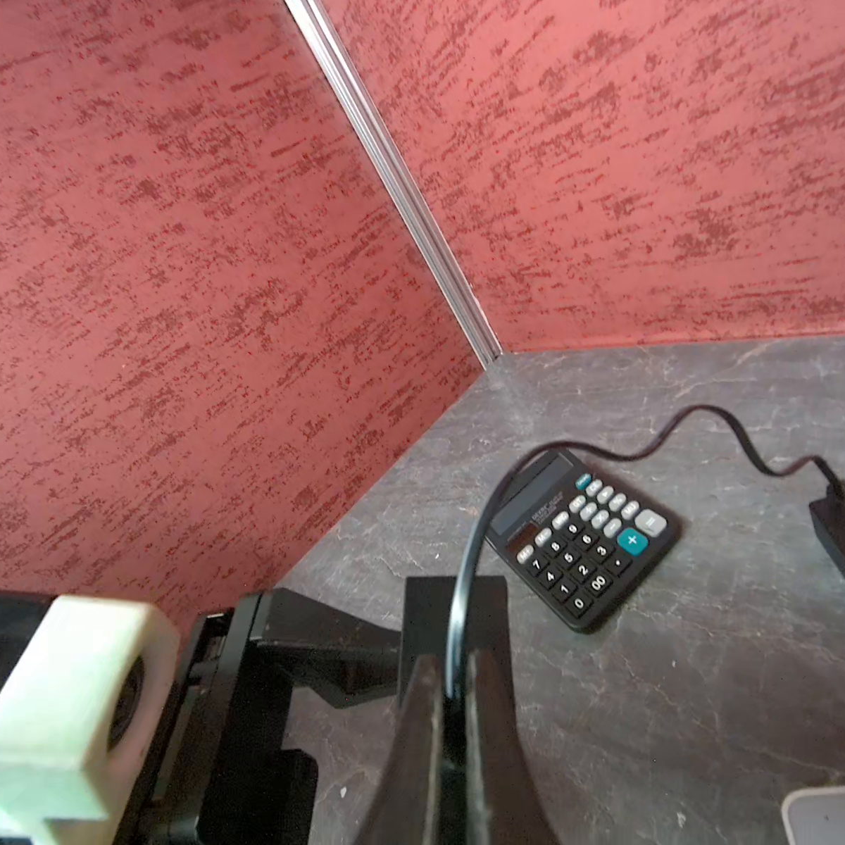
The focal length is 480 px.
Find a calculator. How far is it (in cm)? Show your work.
Location: (577, 532)
Endpoints: (517, 477), (636, 584)
Size in the image = √((636 - 517)² + (584 - 477)²) = 160 px
Physical size ≈ 14.7 cm
Depth = focal length · physical size / size in the image = 480 · 14.7 / 160 = 44.1 cm
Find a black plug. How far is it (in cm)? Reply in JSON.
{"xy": [841, 535], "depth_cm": 28.2}
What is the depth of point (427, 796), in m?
0.062
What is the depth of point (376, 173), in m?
0.782
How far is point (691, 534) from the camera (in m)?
0.376
